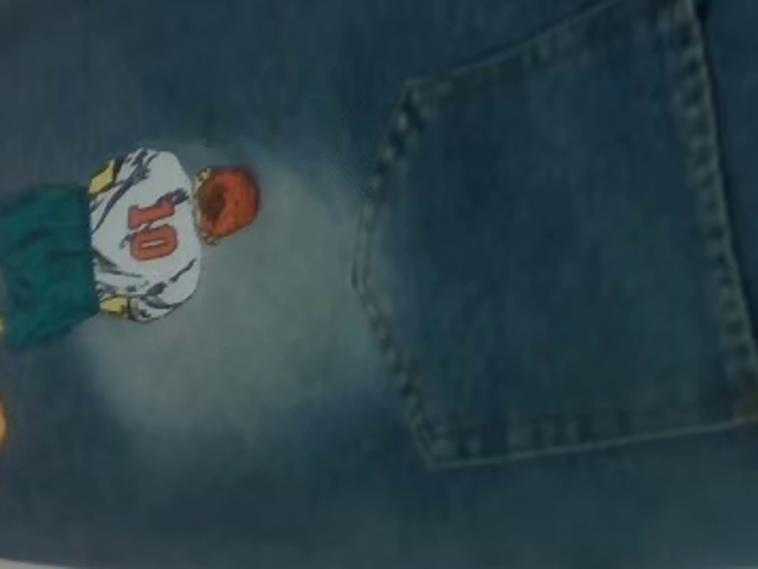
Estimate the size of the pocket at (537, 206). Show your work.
True size ≈ 11.2 cm
Opposite edges: (506, 50), (588, 450)
Size in pixels = sqrt((588 - 506)^2 + (450 - 50)^2) = 408 px
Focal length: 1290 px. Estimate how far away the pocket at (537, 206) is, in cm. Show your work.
Distance from the camera = focal length * true size / size in pixels = 1290 * 11.2 / 408 = 35.4 cm
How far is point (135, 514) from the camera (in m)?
0.430
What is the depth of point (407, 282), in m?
0.373
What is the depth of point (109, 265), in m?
0.441
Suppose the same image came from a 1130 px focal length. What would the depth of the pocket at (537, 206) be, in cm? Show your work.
Distance from the camera = focal length * true size / size in pixels = 1130 * 11.2 / 408 = 31.0 cm
